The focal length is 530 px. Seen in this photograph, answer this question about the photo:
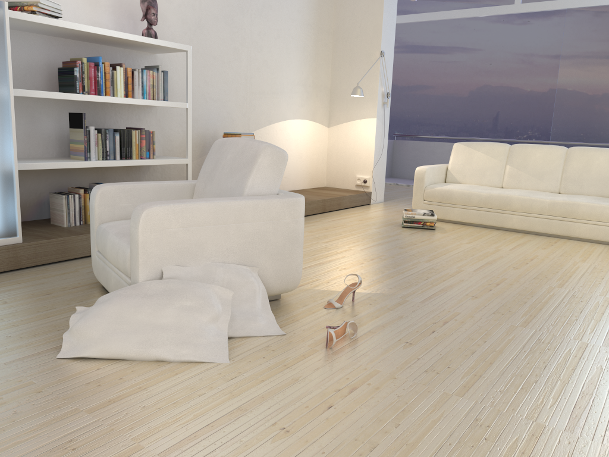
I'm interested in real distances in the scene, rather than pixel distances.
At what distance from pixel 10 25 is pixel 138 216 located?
219 centimetres

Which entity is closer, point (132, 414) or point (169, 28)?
point (132, 414)

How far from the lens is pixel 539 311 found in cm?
287

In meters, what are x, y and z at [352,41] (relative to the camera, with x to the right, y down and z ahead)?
(0.61, -2.34, 6.63)

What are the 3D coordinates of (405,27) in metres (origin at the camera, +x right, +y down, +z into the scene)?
(2.41, -4.77, 12.53)

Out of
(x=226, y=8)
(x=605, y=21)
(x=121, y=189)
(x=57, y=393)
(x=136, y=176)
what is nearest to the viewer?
(x=57, y=393)

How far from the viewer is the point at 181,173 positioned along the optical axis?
199 inches

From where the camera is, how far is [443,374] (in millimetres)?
2067

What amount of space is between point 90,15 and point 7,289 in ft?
7.68

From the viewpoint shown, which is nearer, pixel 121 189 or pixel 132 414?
pixel 132 414

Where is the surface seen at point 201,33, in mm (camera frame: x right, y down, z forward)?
(-983, -1855, 5024)

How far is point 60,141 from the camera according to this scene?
160 inches

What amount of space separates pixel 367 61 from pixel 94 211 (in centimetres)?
457

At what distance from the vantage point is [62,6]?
3.92 metres

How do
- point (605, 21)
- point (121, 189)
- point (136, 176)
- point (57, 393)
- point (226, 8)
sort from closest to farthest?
point (57, 393), point (121, 189), point (136, 176), point (226, 8), point (605, 21)

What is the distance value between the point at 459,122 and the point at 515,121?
1.44m

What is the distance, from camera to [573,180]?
5.36 meters

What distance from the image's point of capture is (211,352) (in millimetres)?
2114

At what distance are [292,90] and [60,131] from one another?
2969 millimetres

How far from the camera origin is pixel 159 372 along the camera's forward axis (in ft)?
6.51

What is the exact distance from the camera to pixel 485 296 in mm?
3103

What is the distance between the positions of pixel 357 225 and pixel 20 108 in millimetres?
3058

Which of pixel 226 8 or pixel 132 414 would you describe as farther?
pixel 226 8
